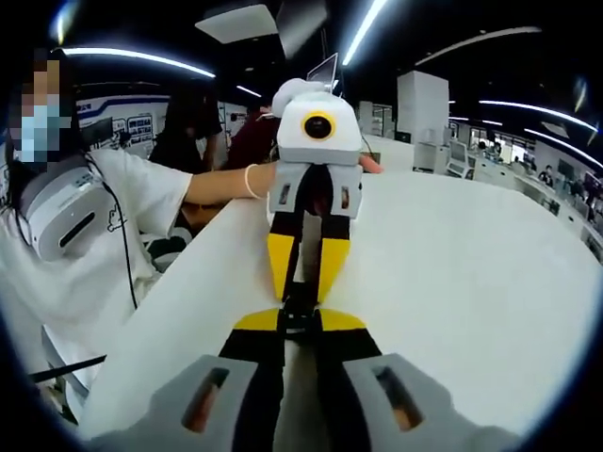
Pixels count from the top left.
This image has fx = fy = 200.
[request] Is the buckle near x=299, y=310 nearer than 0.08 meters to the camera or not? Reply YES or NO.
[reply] NO.
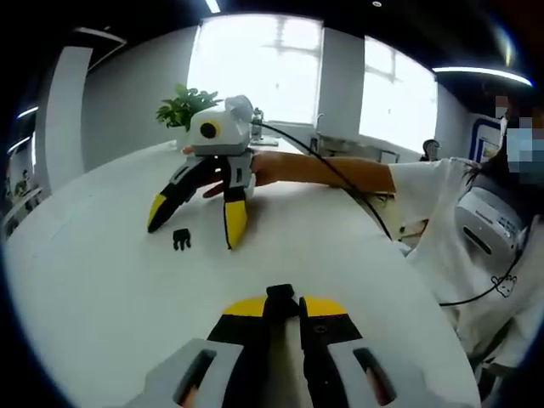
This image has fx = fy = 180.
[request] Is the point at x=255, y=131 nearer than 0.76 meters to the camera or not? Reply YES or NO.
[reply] NO.
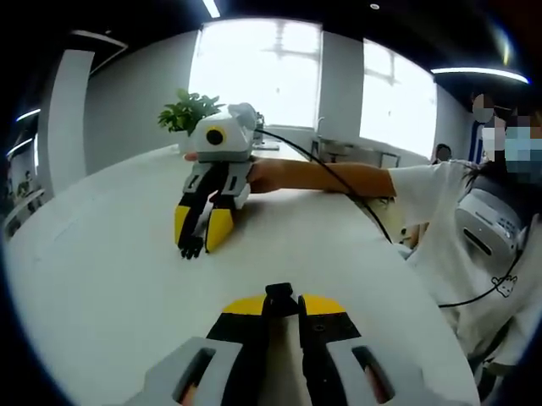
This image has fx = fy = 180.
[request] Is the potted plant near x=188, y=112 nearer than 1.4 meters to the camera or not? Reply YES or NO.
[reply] YES.
